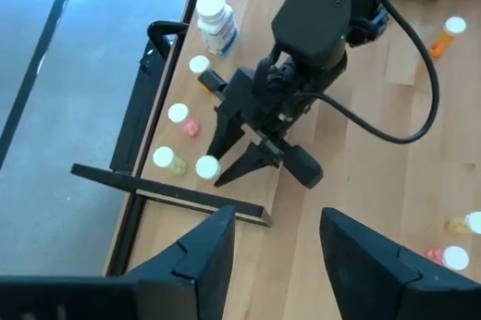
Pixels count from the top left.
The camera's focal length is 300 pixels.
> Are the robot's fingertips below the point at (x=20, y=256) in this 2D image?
no
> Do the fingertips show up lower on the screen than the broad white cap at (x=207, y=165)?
yes
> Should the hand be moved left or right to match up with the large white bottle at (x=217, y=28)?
left
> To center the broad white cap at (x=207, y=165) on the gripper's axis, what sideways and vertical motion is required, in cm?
left: 6.1; down: 5.6
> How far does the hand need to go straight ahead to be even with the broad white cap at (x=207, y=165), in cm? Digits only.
22.3
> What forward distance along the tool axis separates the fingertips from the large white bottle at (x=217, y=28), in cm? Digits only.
35.6
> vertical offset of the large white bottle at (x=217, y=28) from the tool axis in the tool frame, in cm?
up: 9.8
